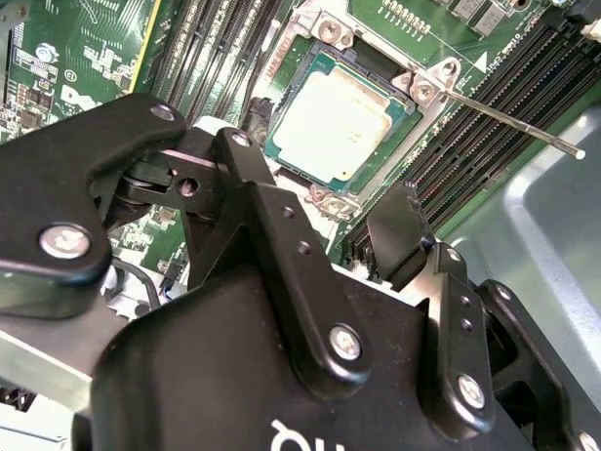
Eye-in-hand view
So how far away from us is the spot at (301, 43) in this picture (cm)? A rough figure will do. Roughly 16 cm from the viewpoint.
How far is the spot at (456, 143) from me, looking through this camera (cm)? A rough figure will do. It's roughly 18 cm from the lens.
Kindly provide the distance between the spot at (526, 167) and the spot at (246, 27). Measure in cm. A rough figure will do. approx 15 cm
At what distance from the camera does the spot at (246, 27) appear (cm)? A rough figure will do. I'd say 15 cm.
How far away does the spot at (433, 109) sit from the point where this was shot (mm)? Close to 173 mm.
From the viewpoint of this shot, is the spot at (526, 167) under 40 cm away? yes
